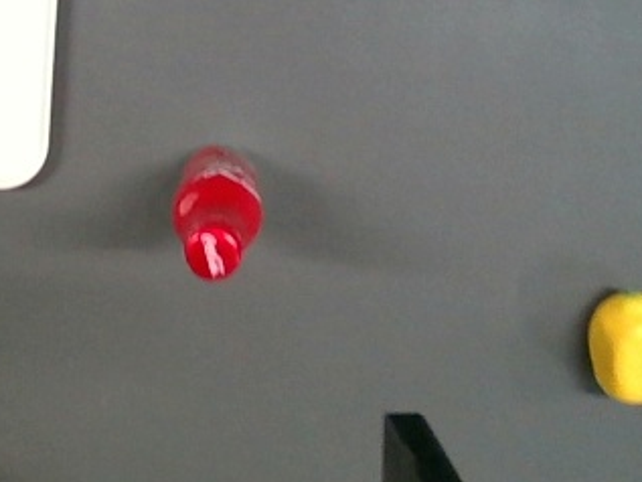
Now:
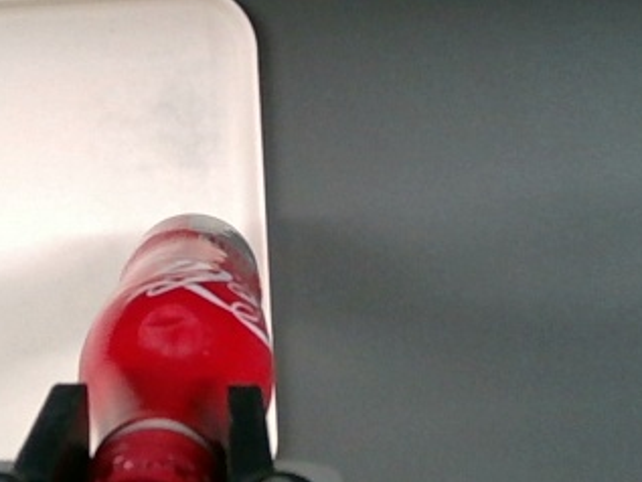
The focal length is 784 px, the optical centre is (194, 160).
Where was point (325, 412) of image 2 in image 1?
[89, 137]
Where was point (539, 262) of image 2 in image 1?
[264, 49]
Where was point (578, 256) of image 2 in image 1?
[294, 49]
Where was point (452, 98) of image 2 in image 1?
out of view
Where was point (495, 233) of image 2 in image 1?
[233, 22]
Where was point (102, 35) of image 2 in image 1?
out of view
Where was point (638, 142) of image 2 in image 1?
out of view
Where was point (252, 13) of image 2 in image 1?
out of view
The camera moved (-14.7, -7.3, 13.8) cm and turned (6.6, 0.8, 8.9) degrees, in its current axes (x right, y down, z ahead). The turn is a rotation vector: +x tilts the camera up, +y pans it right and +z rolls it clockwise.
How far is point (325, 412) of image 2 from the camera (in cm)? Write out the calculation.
Same point in image 1: (89, 137)
Lens distortion: small
With the camera's turn undone = (89, 137) rotated by (-6.6, -0.8, -8.9) degrees = (82, 245)
Parallax in x = 82 - 325 = -243 px
Pixels from centre = 82 - 194 = -112 px
Depth = (focal length × move right - pixels from centre × move ahead) / parallax = (784 × (-14.7) - (-112) × 13.8) / (-243) = (-11524.8 - (-1545.6)) / (-243) = -9979.2 / (-243) = 41.1 cm
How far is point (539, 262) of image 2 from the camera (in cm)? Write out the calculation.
Same point in image 1: (264, 49)
Lens distortion: small
With the camera's turn undone = (264, 49) rotated by (-6.6, -0.8, -8.9) degrees = (242, 131)
Parallax in x = 242 - 539 = -297 px
Pixels from centre = 242 - 194 = 48 px
Depth = (focal length × move right - pixels from centre × move ahead) / parallax = (784 × (-14.7) - 48 × 13.8) / (-297) = (-11524.8 - 662.4) / (-297) = -12187.2 / (-297) = 41.0 cm
